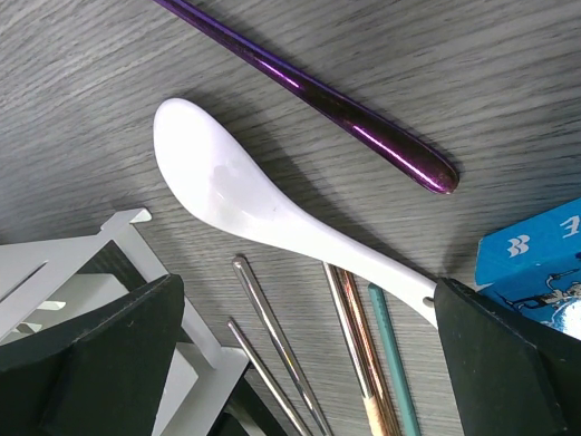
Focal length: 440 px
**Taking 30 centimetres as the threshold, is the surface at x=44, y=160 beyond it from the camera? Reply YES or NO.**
NO

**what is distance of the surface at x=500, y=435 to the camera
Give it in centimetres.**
9.4 centimetres or so.

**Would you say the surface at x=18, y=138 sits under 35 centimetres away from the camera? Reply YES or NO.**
YES

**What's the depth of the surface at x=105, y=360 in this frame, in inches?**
3.8 inches or so.

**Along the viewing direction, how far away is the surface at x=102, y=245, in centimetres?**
18.5 centimetres, roughly.

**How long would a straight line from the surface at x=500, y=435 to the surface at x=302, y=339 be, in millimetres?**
Somewhere around 128 millimetres.

